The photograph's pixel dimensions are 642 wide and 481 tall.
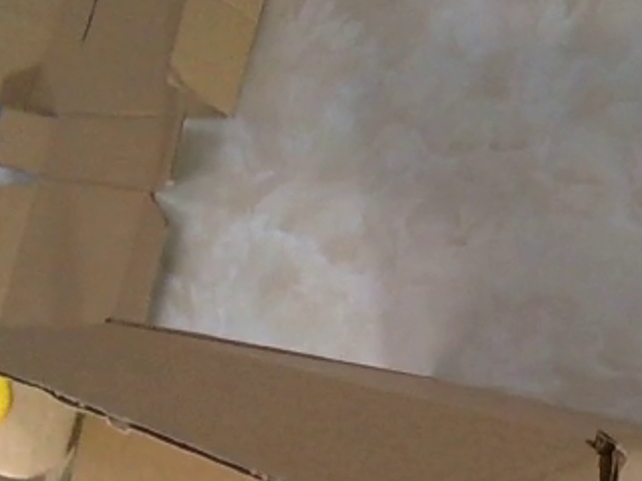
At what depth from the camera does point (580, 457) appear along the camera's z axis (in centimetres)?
12.4

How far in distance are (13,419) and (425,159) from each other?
0.721 ft

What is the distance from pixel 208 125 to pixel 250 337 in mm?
143

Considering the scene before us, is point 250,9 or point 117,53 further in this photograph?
point 117,53

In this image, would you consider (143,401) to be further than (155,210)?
No

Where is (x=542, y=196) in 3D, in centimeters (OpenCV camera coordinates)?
(9.1, -1.8, 31.7)

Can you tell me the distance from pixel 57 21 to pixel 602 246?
515mm

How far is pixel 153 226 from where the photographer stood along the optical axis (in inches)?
19.25

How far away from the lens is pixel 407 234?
0.36 m

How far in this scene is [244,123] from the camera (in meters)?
0.47

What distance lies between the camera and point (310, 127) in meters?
0.43

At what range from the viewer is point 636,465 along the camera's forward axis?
5.38 inches

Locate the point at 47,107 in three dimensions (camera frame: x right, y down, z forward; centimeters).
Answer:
(-20.1, -9.8, 63.8)

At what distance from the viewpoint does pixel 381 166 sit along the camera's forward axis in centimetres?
38.5

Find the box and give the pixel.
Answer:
[367,423]

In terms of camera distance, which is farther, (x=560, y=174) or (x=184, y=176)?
(x=184, y=176)

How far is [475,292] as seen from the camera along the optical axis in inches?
12.86

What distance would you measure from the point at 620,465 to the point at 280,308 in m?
0.28
